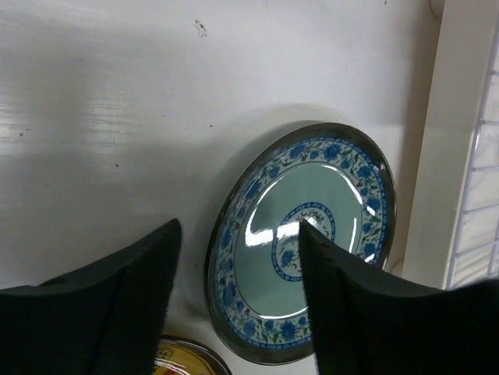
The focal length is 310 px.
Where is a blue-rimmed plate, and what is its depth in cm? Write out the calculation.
Position in the image: (324, 176)
Edges: (219, 334), (374, 144)
Span in pixels = sqrt((374 - 219)**2 + (334 - 144)**2) = 245 px
Real span ~ 14.4 cm
Depth = focal length * real span / span in pixels = 310 * 14.4 / 245 = 18.2 cm
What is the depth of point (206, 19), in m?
0.137
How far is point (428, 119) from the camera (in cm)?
21.3
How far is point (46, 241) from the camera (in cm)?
12.2
